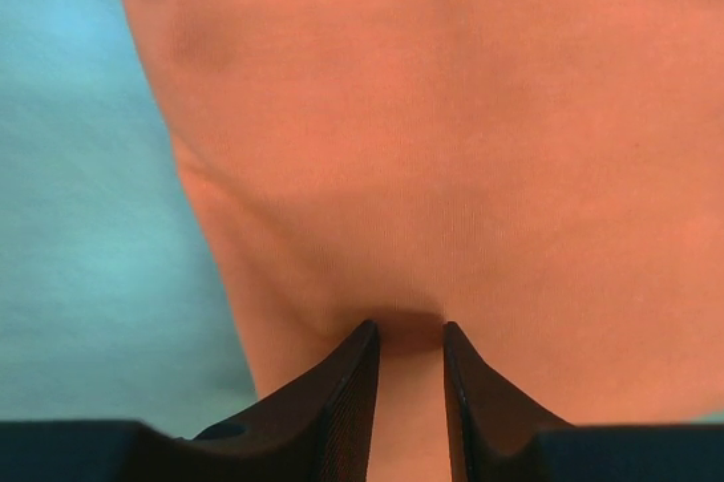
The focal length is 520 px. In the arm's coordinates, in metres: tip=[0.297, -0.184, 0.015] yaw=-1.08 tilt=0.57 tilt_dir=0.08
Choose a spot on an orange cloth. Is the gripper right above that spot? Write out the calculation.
Orange cloth: pixel (571, 150)
Spot straight below the gripper: (408, 325)
Gap right in the image ≈ 0.045 m
Gap up in the image ≈ 0.048 m
Image right, in the arm's axes = (cos(yaw), sin(yaw)) = (cos(-1.08), sin(-1.08)) = (0.471, -0.882)
Image up, in the arm's axes = (-sin(yaw), cos(yaw)) = (0.882, 0.471)
Move = gap right × image right + gap up × image up = 0.045 × (0.471, -0.882) + 0.048 × (0.882, 0.471) = (0.064, -0.017) m
New position = tip + move = (0.297, -0.184) + (0.064, -0.017) = (0.361, -0.201) m
Distance to move = √(0.064² + (-0.017)²) = 0.066 m
Lined up (within 0.02 m)? 0.066 ≥ 0.02, so no
